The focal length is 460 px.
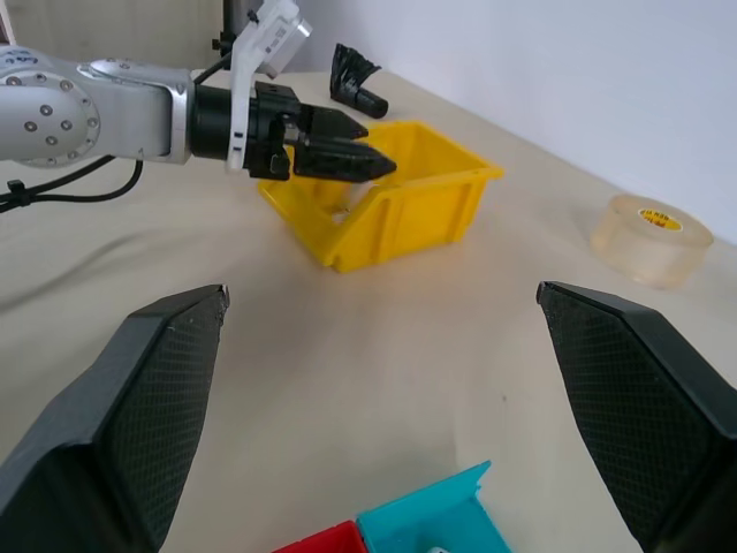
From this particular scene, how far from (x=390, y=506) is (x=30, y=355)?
0.760 ft

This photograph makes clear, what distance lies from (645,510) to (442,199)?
32.7 cm

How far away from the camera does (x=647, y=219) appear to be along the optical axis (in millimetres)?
455

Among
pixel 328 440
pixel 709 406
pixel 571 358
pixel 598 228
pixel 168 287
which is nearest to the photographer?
pixel 709 406

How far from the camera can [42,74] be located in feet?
0.749

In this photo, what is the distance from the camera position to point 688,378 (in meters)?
0.063

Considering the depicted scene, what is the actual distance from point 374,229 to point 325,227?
0.127 feet

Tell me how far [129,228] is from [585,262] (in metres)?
0.425

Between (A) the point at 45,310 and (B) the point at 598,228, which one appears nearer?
(A) the point at 45,310

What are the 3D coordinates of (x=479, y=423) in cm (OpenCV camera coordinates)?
(6.9, 8.8, 27.1)

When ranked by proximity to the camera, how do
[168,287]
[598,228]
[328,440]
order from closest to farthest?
[328,440]
[168,287]
[598,228]

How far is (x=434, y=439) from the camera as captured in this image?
10.14 inches

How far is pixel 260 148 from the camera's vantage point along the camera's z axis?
30.2 centimetres

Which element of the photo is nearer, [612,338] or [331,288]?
[612,338]

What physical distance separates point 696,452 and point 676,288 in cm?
44.8

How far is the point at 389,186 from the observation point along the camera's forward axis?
33.2 cm

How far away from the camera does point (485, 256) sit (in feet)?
1.413

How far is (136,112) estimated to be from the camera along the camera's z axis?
0.263m

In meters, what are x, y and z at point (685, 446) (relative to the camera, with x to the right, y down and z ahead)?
(0.043, 0.023, 0.060)

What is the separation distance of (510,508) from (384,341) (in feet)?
0.435

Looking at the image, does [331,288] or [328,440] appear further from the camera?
[331,288]

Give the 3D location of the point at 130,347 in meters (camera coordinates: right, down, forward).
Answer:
(-0.035, 0.011, 0.068)

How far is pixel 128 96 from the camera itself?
0.845ft
